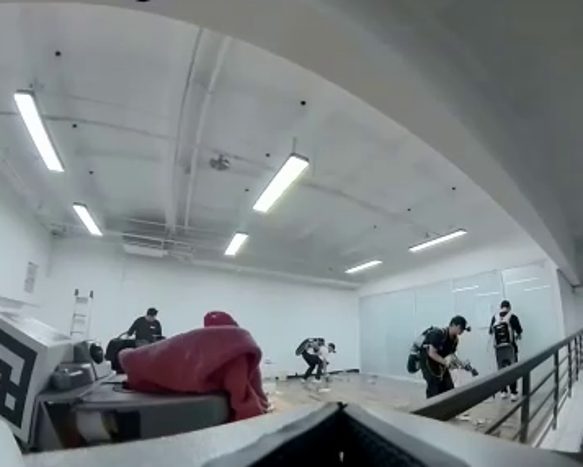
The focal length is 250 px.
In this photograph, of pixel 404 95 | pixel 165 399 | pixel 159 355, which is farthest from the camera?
pixel 404 95

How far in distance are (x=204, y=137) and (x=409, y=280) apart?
5.221 metres

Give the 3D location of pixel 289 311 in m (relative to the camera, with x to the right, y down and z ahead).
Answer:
(-0.081, 2.013, 6.263)

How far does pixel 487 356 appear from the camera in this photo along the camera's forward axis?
3.220 meters

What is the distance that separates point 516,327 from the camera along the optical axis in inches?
113.79

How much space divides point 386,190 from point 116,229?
5486 mm

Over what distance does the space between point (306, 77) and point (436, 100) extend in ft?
6.125

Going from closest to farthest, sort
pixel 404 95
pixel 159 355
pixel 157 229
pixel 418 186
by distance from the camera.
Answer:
pixel 159 355, pixel 404 95, pixel 418 186, pixel 157 229

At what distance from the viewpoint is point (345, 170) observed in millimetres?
3776

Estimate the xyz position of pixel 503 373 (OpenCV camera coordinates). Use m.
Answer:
(0.936, 0.599, 0.721)

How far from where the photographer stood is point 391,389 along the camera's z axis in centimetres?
406.0

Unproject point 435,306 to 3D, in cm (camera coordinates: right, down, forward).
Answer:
(316.6, 154.7, 466.2)

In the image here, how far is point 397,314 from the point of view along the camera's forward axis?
18.161ft

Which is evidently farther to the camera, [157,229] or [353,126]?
[157,229]

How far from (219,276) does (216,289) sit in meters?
0.328

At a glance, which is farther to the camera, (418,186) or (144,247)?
(144,247)

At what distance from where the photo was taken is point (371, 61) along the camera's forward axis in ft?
2.682

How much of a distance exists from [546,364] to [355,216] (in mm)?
4407

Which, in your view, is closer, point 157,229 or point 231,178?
point 231,178

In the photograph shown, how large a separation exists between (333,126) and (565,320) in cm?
484.8

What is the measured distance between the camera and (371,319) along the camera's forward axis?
627.1 cm

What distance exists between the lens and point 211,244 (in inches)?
227.95

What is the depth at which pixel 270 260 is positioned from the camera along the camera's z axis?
6353 mm
